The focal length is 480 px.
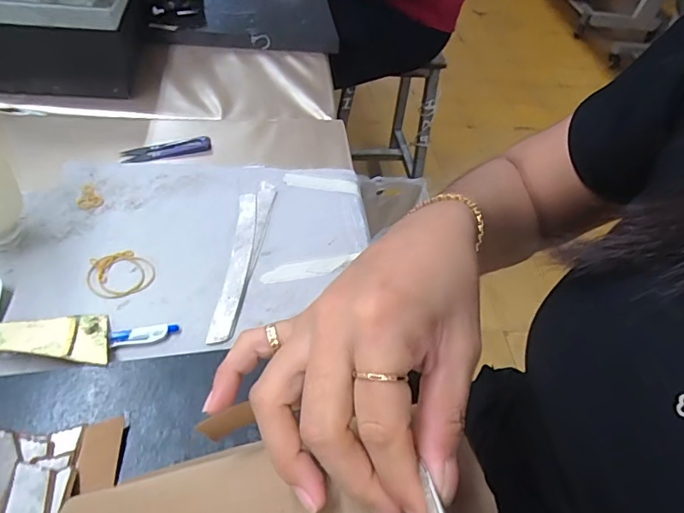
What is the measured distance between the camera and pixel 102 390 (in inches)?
13.56

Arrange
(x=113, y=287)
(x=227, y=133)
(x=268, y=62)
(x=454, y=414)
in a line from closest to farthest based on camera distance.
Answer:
(x=454, y=414), (x=113, y=287), (x=227, y=133), (x=268, y=62)

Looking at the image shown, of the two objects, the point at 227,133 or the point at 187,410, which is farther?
the point at 227,133

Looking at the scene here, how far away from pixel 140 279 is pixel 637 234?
388mm

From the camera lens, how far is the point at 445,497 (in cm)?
17.7

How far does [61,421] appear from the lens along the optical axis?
1.074 ft

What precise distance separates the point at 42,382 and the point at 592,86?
2560 mm

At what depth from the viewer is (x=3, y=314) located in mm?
399

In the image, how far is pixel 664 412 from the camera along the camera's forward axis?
0.195 m

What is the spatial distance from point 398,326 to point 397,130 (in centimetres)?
157.8

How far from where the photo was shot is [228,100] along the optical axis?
0.639 m

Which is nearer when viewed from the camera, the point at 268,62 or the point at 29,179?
the point at 29,179

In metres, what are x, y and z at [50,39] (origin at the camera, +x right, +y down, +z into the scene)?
(-0.340, -0.252, 0.545)

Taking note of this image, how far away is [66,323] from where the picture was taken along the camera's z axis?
38.6cm

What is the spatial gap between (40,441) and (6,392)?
53 millimetres

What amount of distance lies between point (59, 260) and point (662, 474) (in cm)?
46.4

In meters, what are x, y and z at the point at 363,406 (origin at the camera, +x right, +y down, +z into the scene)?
(0.008, 0.054, 0.172)

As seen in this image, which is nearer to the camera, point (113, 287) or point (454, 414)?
point (454, 414)

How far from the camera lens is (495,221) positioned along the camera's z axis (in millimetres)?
344

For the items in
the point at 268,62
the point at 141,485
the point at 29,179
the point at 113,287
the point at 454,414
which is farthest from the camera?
the point at 268,62

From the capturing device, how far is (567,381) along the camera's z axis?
0.832 feet

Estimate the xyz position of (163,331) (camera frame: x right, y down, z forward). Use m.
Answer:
(-0.151, 0.063, 0.399)

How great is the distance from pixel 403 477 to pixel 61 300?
1.168 ft
